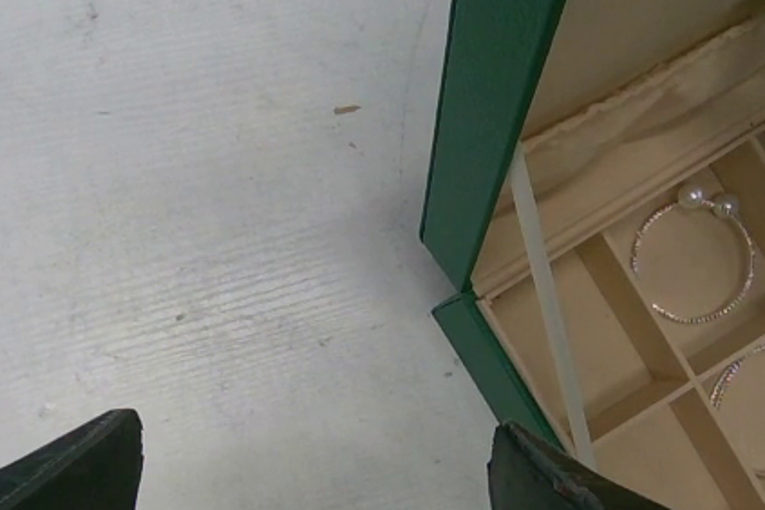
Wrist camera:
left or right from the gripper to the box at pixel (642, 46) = right
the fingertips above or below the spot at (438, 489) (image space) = above
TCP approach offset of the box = 0.110 m
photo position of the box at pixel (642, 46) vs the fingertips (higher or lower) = higher
